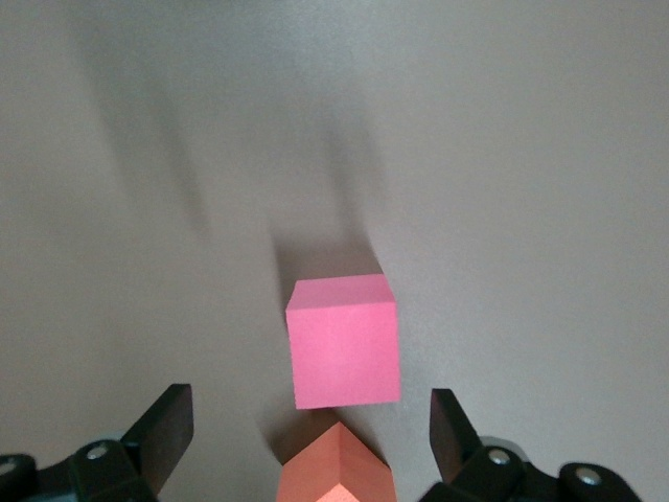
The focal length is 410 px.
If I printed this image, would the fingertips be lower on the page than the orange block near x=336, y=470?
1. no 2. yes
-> 1
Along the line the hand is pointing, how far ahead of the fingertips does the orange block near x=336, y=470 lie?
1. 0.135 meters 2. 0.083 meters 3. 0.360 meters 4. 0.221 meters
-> 2
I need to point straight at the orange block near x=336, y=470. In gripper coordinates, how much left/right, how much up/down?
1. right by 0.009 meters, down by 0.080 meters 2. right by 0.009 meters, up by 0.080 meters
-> 1
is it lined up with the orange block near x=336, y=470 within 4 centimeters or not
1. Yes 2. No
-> 2
